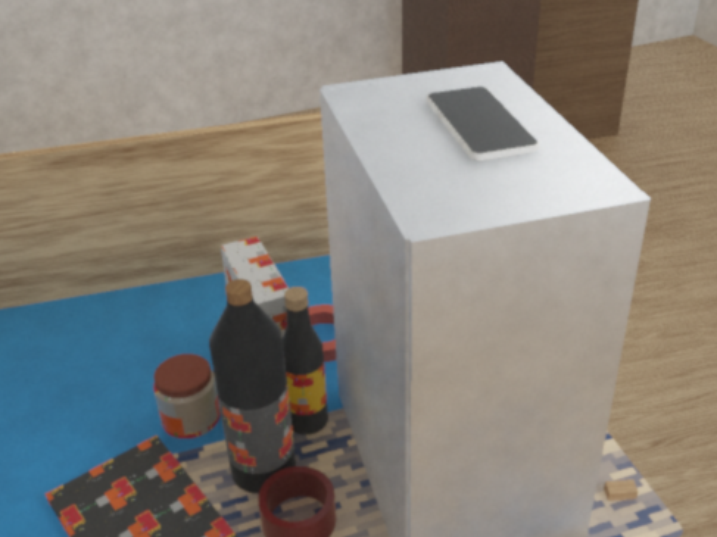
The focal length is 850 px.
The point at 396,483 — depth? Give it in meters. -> 0.965
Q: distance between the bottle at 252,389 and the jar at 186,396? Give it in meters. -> 0.183
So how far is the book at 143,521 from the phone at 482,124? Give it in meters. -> 0.655
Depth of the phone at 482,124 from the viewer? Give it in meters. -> 0.885
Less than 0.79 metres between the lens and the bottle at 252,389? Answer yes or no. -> no
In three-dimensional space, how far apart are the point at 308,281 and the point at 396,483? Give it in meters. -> 0.603
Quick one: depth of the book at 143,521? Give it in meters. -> 1.094
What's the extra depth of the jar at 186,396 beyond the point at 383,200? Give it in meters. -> 0.389
